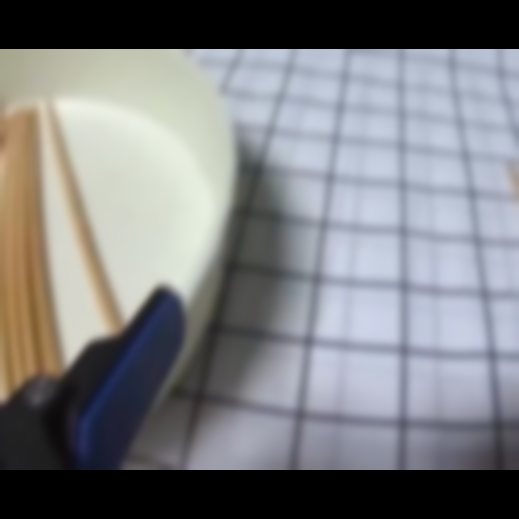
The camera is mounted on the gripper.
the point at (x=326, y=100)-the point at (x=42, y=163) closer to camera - The point at (x=42, y=163)
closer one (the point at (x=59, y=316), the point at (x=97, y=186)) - The point at (x=59, y=316)
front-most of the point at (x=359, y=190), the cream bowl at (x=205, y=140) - The cream bowl at (x=205, y=140)
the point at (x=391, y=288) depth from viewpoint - 9.9 in
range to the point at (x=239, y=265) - 10.5 in
